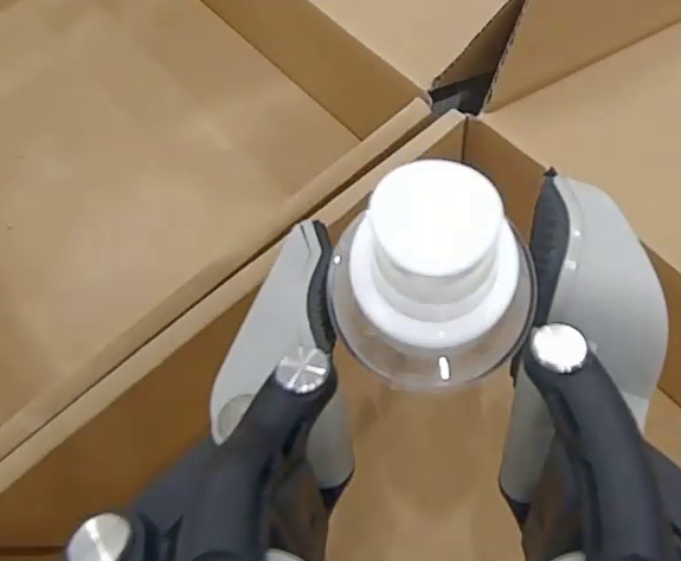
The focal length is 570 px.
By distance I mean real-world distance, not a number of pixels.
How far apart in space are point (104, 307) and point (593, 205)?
0.748 feet

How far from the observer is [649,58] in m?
0.25

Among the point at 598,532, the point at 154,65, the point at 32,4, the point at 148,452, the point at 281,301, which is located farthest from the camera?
the point at 32,4

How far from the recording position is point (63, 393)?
0.625 feet

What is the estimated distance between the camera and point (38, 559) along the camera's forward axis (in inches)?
8.37

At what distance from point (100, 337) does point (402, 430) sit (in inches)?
5.32

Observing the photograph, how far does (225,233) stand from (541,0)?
6.77 inches

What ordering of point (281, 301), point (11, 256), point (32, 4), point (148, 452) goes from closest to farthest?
point (281, 301)
point (148, 452)
point (11, 256)
point (32, 4)

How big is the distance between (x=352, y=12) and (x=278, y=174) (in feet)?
0.28

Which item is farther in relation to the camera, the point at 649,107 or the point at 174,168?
the point at 174,168

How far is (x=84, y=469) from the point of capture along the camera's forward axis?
200mm

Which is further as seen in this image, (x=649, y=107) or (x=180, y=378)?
(x=649, y=107)

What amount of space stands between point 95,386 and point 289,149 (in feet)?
0.48

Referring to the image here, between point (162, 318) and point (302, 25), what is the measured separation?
146 millimetres

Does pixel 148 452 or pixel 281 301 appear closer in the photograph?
pixel 281 301

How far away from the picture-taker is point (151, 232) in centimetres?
28.3

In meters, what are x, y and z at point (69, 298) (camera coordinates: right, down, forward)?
(-0.121, 0.007, 0.276)

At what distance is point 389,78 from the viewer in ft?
0.74

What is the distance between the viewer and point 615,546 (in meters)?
0.06

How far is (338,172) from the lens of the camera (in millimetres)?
203

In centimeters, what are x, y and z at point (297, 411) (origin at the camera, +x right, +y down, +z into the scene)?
(-0.7, 1.9, 8.7)

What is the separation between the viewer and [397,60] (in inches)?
8.59

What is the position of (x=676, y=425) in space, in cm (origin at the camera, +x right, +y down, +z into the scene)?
(13.1, 6.0, 21.2)
